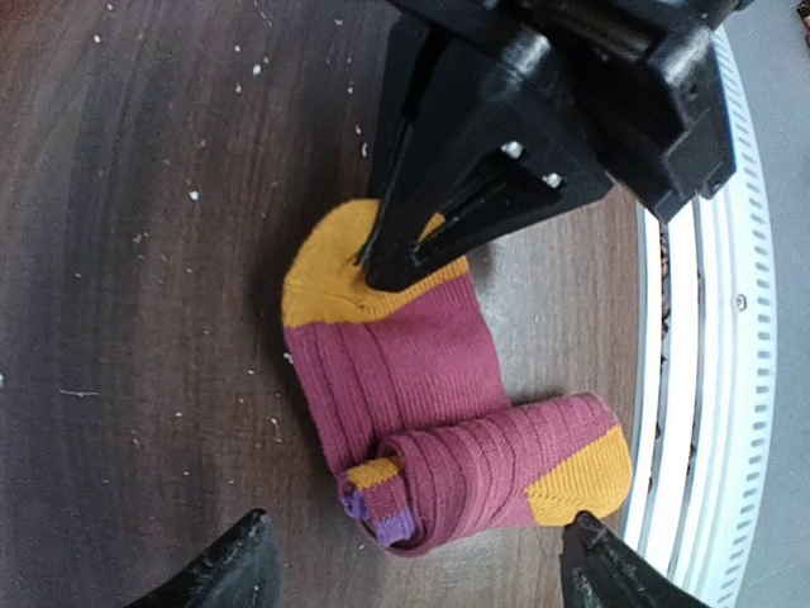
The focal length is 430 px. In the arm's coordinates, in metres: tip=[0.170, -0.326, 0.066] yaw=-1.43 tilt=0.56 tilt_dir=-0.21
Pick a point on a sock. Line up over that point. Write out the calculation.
Sock: at (434, 459)
Where the gripper would land: (401, 502)
Error right in the picture ≈ 0.011 m
Error up in the picture ≈ 0.013 m
Picture right, in the arm's axes = (cos(yaw), sin(yaw)) = (cos(-1.43), sin(-1.43)) = (0.140, -0.990)
Picture up, in the arm's axes = (-sin(yaw), cos(yaw)) = (0.990, 0.140)
Move = error right × picture right + error up × picture up = 0.011 × (0.140, -0.990) + 0.013 × (0.990, 0.140) = (0.014, -0.009) m
Goal = tip + move = (0.170, -0.326) + (0.014, -0.009) = (0.184, -0.335) m
Length of the move = √(0.014² + (-0.009)²) = 0.017 m
Already lined up (within 0.02 m)? 0.017 < 0.02, so yes
